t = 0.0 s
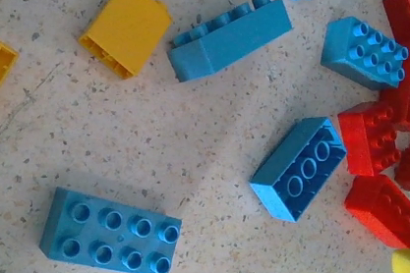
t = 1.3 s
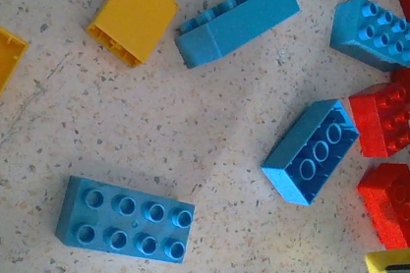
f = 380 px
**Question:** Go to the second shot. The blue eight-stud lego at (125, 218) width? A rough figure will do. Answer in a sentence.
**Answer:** My estimate is 3 cm.

